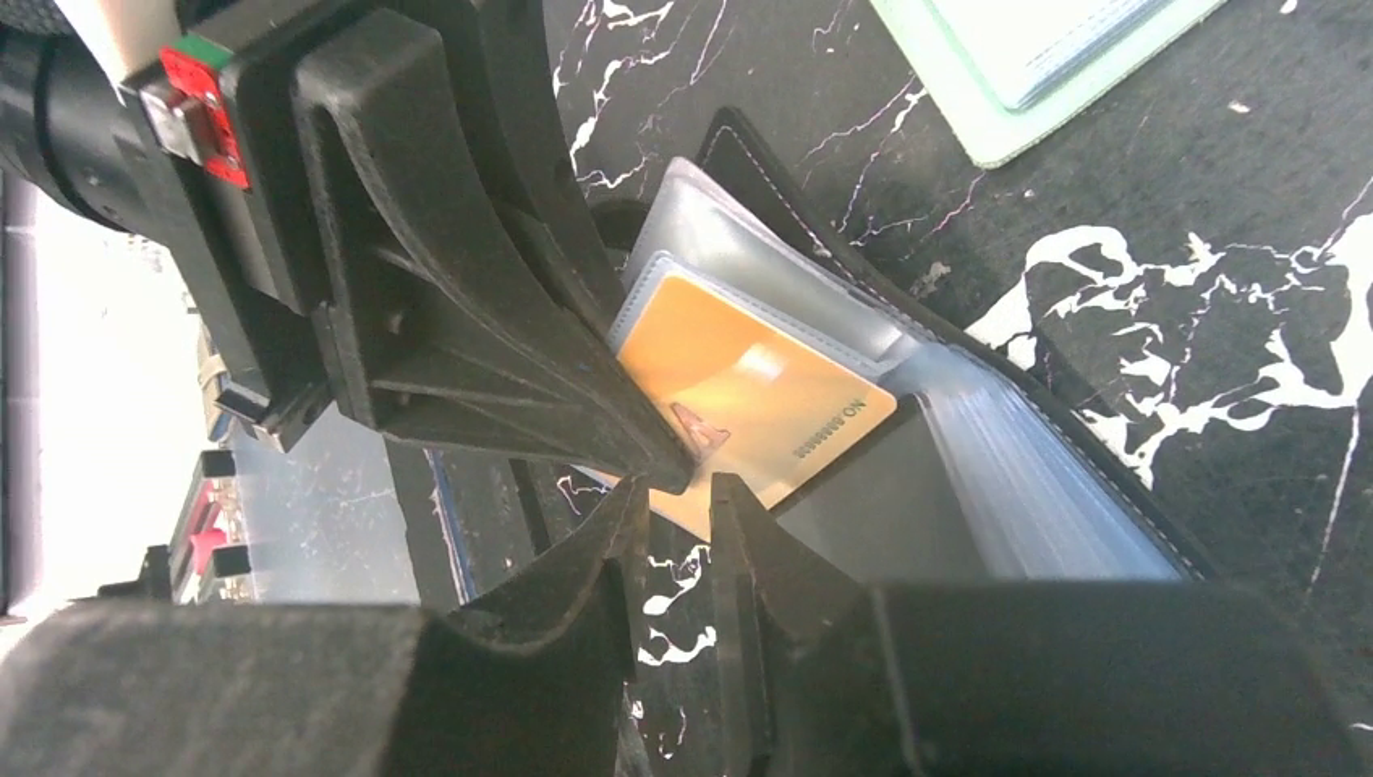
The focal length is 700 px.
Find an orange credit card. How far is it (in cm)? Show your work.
Position in the image: (769, 408)
Opposite edges: (623, 365), (812, 475)
Span in the image = √((812 − 623)² + (475 − 365)²) = 219 px
True span ≈ 5.1 cm
Distance from the camera = focal length × true span ÷ span in the image = 700 × 5.1 ÷ 219 = 16.3 cm
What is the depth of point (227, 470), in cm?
73.6
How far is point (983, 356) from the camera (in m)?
0.164
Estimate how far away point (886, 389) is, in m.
0.145
